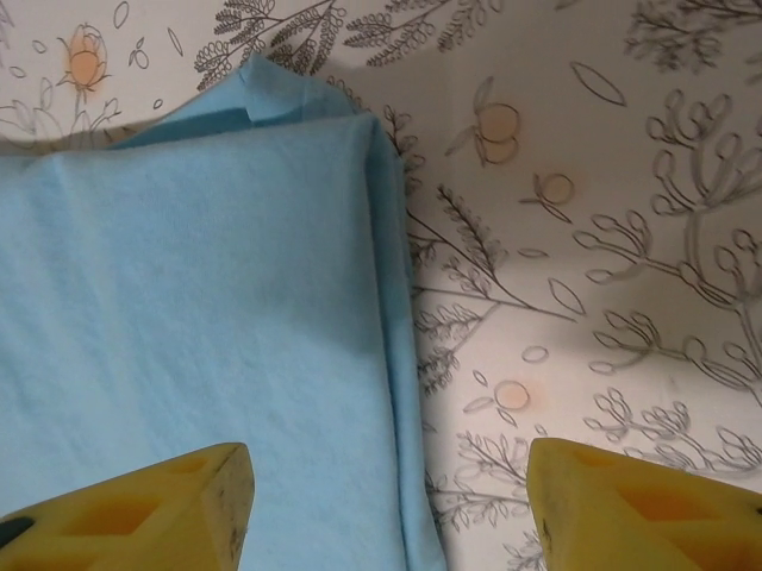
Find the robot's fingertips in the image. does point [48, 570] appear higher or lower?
lower
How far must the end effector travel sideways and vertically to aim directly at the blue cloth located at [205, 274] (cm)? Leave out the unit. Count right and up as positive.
-5.1, 1.9
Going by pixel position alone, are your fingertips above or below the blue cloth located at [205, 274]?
below
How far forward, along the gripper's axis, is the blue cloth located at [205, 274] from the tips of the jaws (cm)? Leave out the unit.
5.0
